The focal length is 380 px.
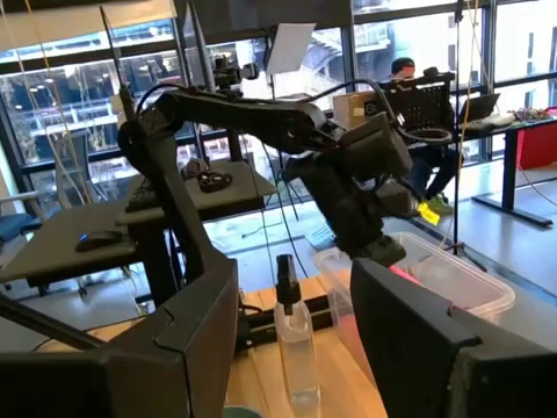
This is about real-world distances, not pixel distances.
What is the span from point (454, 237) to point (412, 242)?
7.319 ft

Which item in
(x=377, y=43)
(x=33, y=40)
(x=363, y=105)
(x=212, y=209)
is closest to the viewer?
(x=212, y=209)

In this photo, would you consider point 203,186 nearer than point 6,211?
Yes

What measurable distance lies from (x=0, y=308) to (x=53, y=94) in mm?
3144

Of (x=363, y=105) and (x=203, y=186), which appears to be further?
(x=363, y=105)

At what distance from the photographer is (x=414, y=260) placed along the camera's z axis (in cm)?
63.4

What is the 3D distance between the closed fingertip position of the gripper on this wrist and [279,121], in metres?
0.385

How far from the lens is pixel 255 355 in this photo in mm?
637

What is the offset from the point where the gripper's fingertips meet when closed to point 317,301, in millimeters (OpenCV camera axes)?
(69, 163, 633)

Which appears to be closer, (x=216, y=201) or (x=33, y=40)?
(x=216, y=201)

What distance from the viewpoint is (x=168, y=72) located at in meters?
3.293

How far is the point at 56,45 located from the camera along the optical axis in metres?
2.976

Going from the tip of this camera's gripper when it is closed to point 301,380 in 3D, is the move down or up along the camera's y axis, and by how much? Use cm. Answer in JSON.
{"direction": "down", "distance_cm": 21.1}

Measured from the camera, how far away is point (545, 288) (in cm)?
212.2

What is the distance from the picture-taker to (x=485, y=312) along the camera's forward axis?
45.0cm

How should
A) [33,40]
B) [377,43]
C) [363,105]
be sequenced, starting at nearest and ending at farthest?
1. [363,105]
2. [33,40]
3. [377,43]

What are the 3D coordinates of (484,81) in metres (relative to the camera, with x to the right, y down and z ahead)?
(2.043, -1.265, 3.788)

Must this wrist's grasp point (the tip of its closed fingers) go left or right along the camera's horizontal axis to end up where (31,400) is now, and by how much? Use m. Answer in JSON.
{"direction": "left", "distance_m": 0.030}

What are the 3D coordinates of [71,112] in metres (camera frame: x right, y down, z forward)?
(-1.790, -0.837, 3.155)

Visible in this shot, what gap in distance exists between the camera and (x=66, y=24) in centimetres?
293.2

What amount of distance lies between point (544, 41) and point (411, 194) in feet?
15.042

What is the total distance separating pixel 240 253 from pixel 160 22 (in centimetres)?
208.4

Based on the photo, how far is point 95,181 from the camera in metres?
3.286

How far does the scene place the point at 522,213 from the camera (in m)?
2.995

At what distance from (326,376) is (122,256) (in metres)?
0.681

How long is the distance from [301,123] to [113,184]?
10.649 ft

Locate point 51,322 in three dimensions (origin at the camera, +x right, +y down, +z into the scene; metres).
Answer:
(-0.356, 0.177, 0.571)
